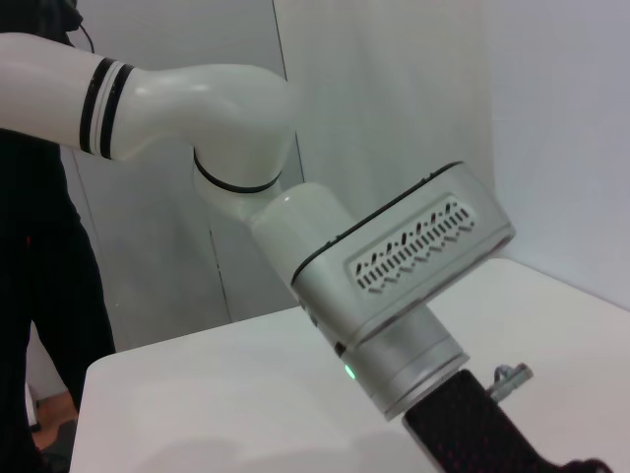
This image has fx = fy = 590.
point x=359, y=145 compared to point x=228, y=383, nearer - point x=228, y=383
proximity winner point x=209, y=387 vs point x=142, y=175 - point x=209, y=387
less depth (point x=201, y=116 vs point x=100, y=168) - point x=201, y=116
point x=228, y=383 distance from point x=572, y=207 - 0.45 m
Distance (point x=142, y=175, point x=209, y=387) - 1.53 m
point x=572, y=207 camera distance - 0.71 m
